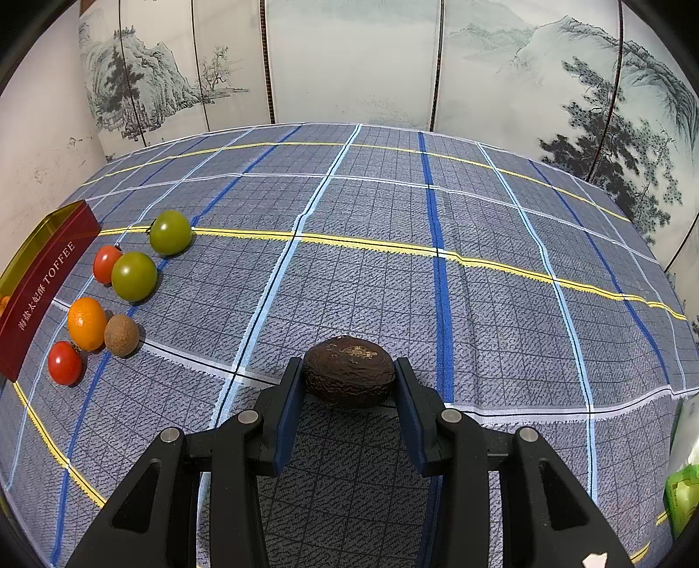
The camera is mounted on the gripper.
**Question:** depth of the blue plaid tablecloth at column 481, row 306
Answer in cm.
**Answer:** It's 15.2 centimeters away.

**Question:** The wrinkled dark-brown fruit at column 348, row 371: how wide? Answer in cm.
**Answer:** Probably around 3.6 centimeters.

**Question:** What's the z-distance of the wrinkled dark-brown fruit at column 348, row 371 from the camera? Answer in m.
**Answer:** 0.102 meters from the camera.

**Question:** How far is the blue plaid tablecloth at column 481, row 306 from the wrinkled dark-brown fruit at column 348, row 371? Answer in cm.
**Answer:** The distance is about 9.9 centimeters.

